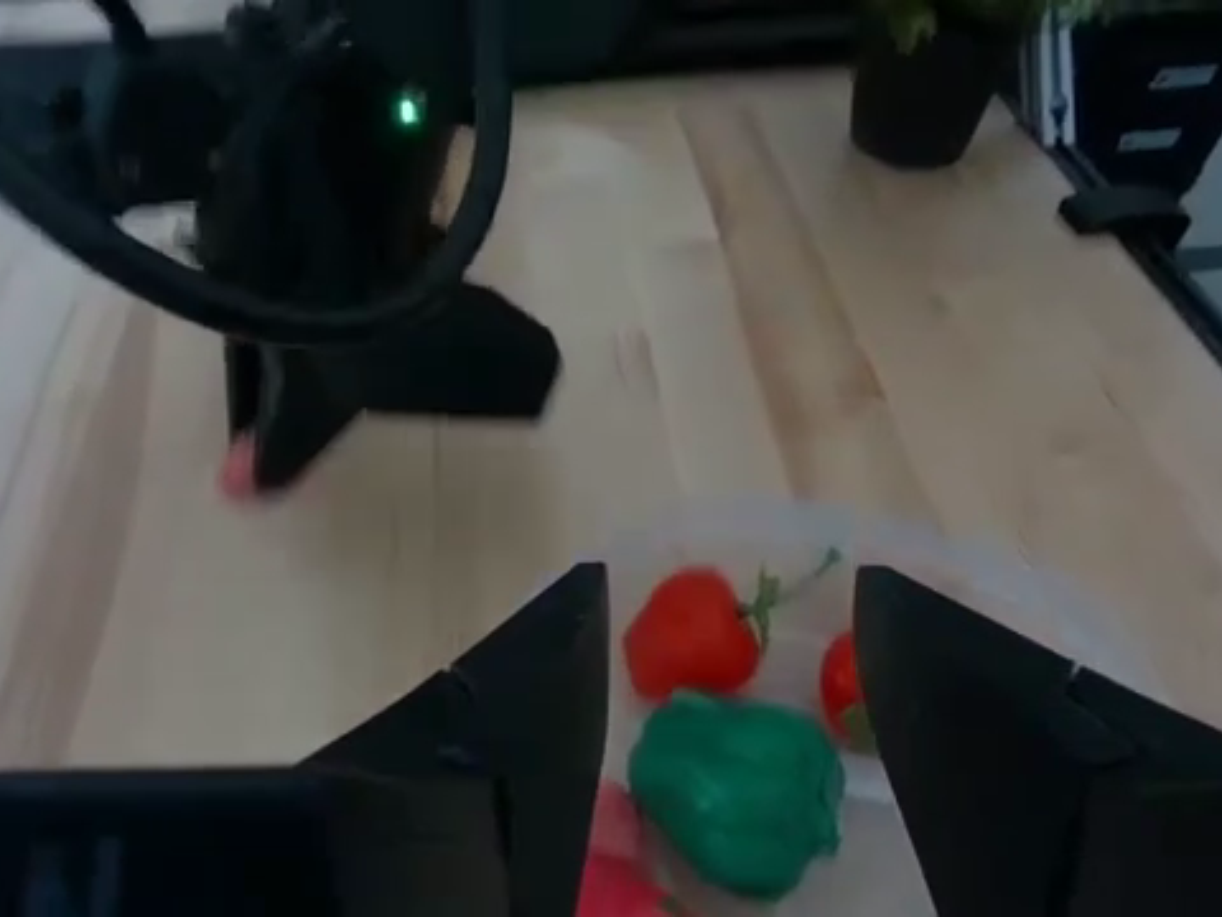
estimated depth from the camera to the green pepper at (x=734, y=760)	20.3 cm
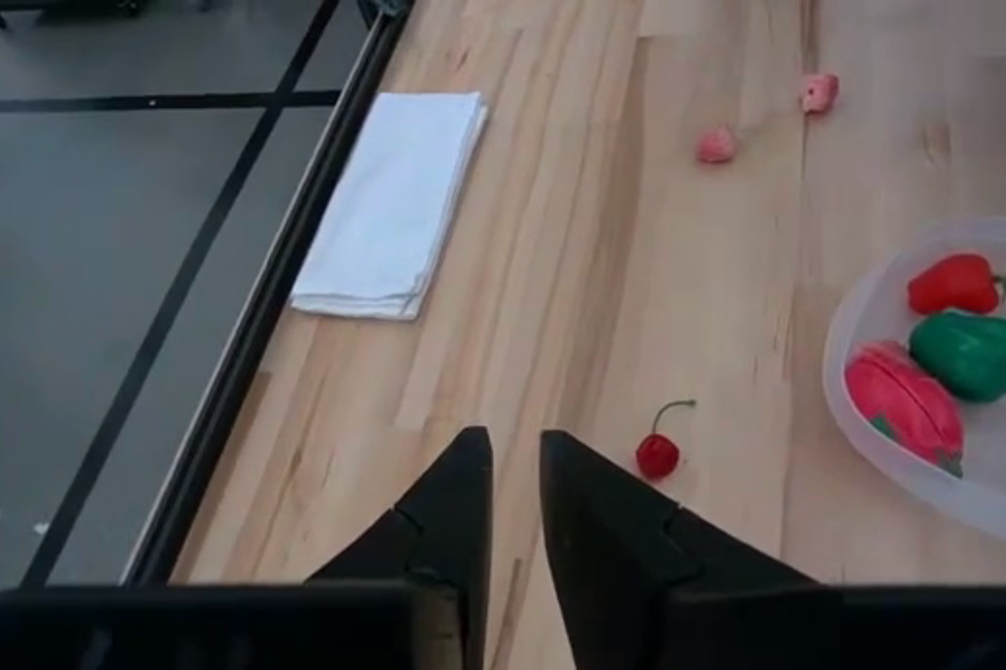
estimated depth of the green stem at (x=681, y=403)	40.9 cm
